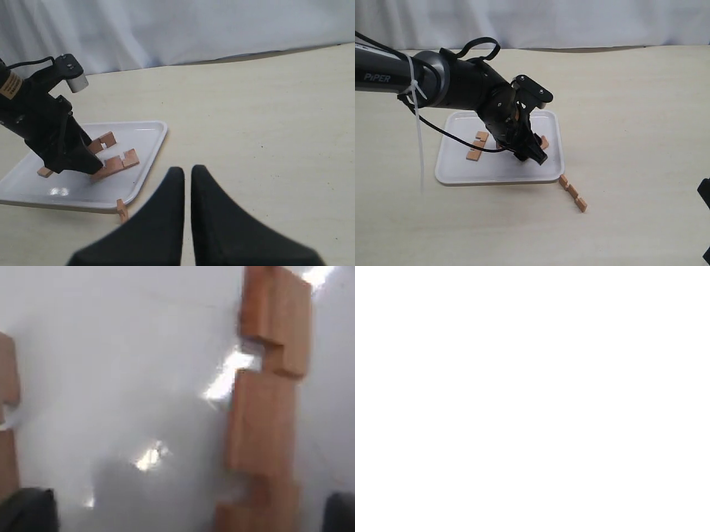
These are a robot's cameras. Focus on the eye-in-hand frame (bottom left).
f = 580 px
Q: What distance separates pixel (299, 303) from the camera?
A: 5.7 inches
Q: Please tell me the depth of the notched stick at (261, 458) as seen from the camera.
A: 5.6 inches
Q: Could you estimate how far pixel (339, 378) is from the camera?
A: 5.8 inches
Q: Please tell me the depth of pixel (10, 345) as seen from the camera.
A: 6.1 inches
